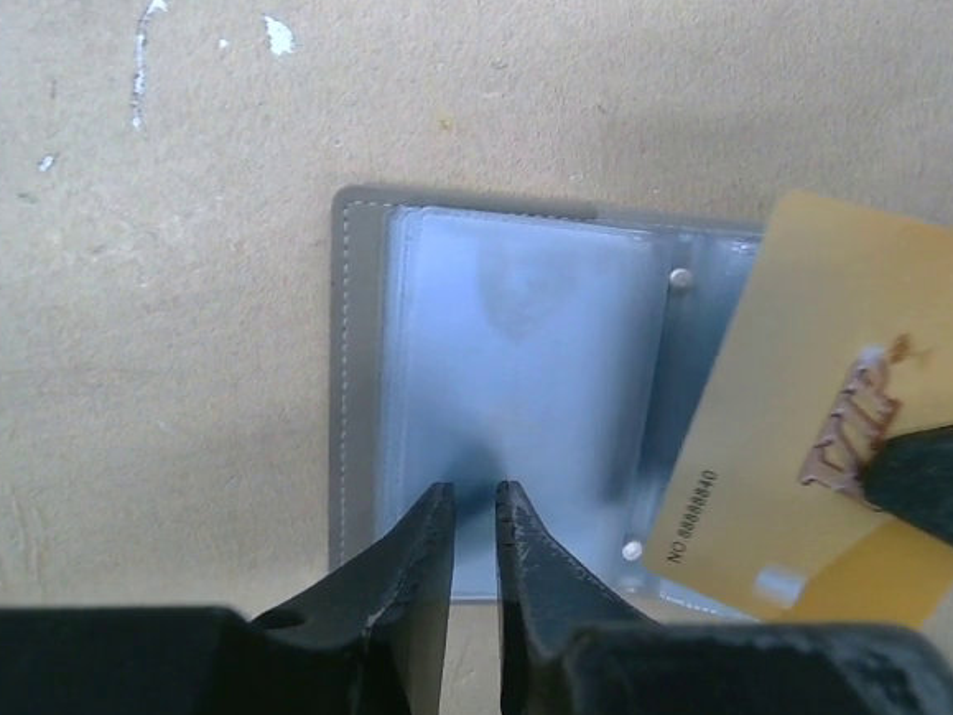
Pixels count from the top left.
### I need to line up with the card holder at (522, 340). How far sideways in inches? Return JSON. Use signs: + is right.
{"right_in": 0.4}

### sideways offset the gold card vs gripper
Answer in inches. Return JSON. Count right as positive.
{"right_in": 2.8}

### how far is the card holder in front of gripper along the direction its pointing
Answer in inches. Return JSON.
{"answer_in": 1.1}

